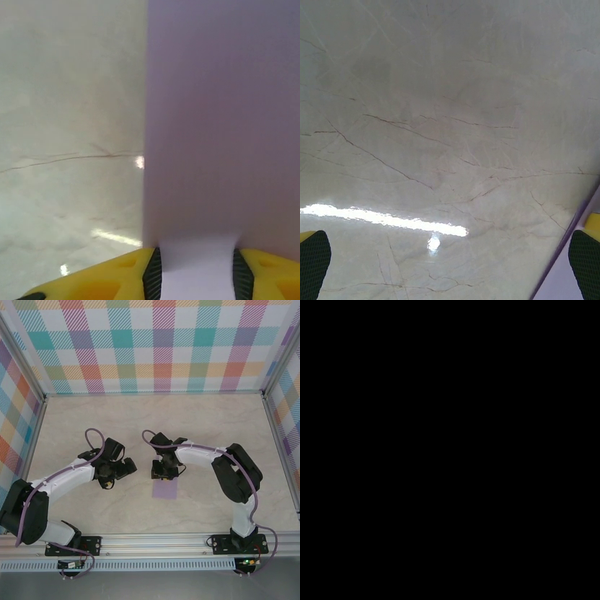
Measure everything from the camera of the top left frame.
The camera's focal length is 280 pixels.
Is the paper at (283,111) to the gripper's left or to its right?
Right for the paper at (283,111).
